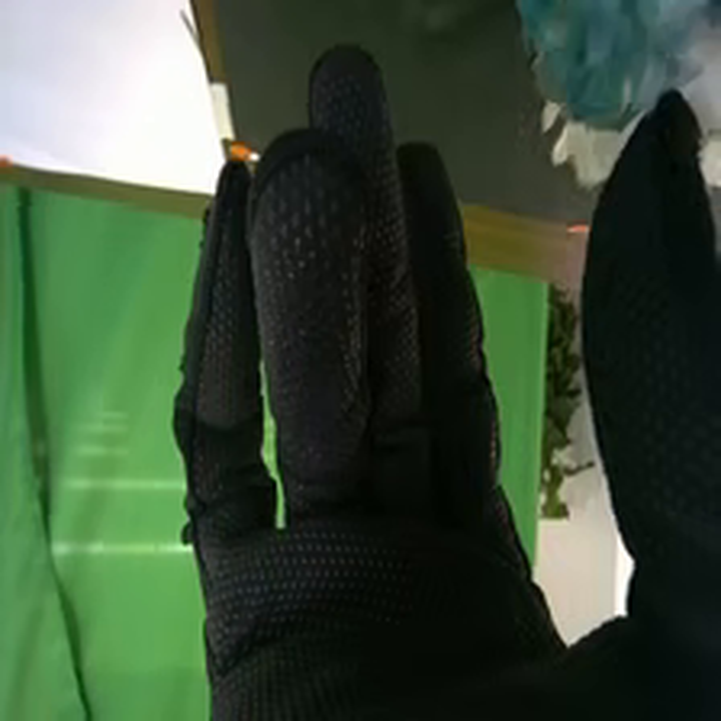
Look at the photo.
Q: Is point 580,452 nearer to the point the photo was taken from than point 114,471?
[1] Yes [2] No
A: 2
Q: i need the depth for point 181,651
[1] 57.1 centimetres [2] 28.8 centimetres [3] 113.4 centimetres [4] 224.9 centimetres
A: 3
Q: How far does point 40,233 lie from the point of view of this shot?
[1] 209.7 centimetres [2] 431.0 centimetres [3] 49.6 centimetres [4] 102.0 centimetres
A: 4
